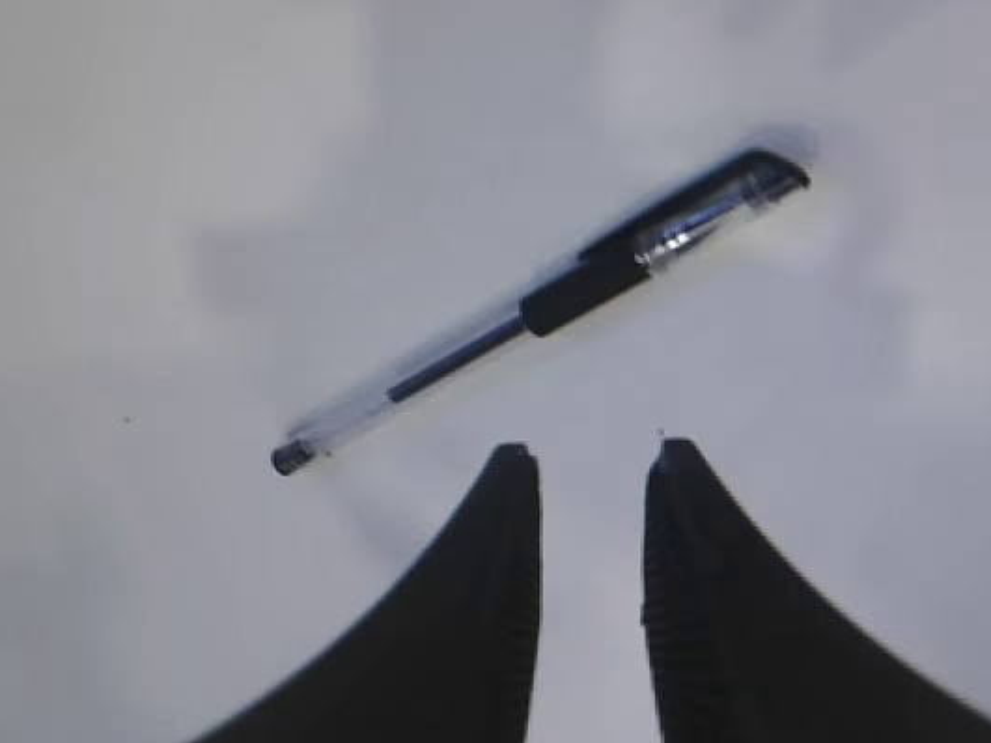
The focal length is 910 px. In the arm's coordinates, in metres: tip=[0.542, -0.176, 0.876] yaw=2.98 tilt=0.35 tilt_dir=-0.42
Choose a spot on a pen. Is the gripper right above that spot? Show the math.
Pen: pixel (758, 180)
Where the gripper would land: (708, 270)
Gap right in the picture ~ 0.011 m
Gap up in the picture ~ 0.022 m
Picture right, in the arm's axes = (cos(yaw), sin(yaw)) = (cos(2.98), sin(2.98)) = (-0.987, 0.161)
Picture up, in the arm's axes = (-sin(yaw), cos(yaw)) = (-0.161, -0.987)
Move = gap right * picture right + gap up * picture up = 0.011 * (-0.987, 0.161) + 0.022 * (-0.161, -0.987) = (-0.014, -0.020) m
New position = tip + move = (0.542, -0.176) + (-0.014, -0.020) = (0.528, -0.196) m
Distance to move = sqrt((-0.014)**2 + (-0.020)**2) = 0.024 m
Lined up (within 0.02 m)? 0.024 >= 0.02, so no
